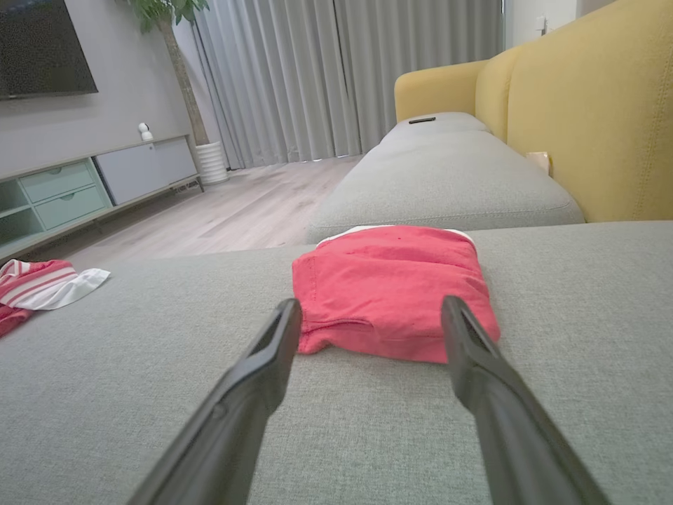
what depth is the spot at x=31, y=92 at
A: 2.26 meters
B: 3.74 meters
A
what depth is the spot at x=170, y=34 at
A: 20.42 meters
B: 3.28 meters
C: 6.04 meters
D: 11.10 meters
B
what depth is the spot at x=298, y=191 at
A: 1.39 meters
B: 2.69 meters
B
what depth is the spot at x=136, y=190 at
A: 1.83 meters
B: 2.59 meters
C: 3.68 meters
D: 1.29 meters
B
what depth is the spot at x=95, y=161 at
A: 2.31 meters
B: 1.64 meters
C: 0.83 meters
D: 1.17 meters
A
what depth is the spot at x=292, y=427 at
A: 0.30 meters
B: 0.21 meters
B
